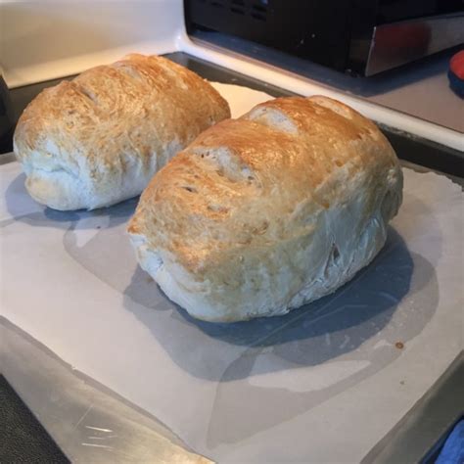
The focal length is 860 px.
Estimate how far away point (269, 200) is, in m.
0.596
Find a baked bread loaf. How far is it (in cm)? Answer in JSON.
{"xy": [267, 208], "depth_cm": 59.4}
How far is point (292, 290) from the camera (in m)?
0.611
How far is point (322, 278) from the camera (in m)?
0.624
